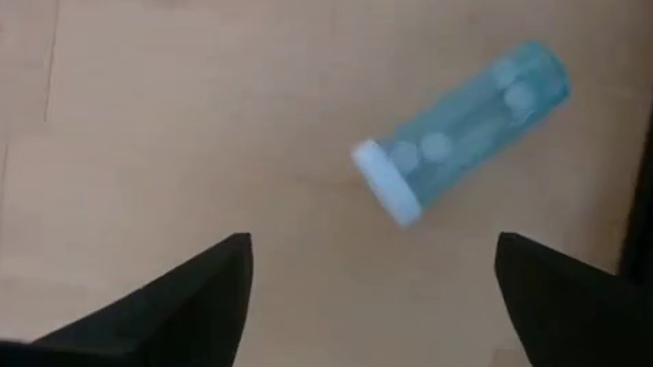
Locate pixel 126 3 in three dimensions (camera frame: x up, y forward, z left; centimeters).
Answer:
(5.6, 13.7, 6.3)

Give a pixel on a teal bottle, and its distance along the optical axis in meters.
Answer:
(466,128), 0.140 meters

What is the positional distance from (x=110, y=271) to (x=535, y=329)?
0.414 ft

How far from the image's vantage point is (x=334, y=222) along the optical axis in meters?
0.147

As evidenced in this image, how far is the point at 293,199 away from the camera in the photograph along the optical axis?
0.145 m

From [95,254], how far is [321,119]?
0.086 metres

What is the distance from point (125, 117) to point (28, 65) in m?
0.034

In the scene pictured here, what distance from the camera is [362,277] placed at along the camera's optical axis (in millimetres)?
149

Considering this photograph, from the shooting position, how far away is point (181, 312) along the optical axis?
6.8 centimetres

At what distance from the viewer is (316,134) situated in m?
0.143

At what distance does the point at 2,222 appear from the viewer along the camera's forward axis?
5.61 inches

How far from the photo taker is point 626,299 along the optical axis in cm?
6.9

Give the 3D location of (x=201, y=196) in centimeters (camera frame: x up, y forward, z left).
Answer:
(-0.4, 14.4, 4.0)

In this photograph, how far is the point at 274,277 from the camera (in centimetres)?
14.8

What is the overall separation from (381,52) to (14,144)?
0.395ft
